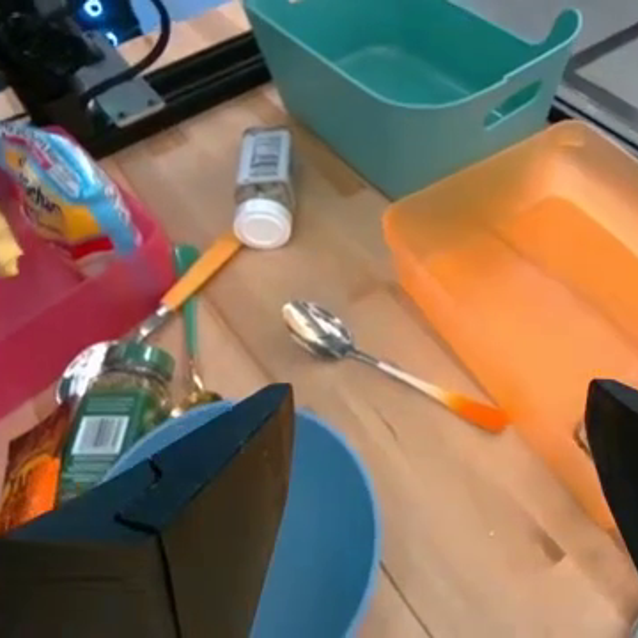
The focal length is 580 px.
Q1. Suppose a hand presses on the camera-view left side of the spice jar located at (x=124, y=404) and shoves it sideways; will the spice jar go away from the gripper or toward the gripper?
A1. toward the gripper

Q2. Would a rightward sideways sweep of the gripper, in the camera's view, be the direction that could clip the spice jar?
A2. no

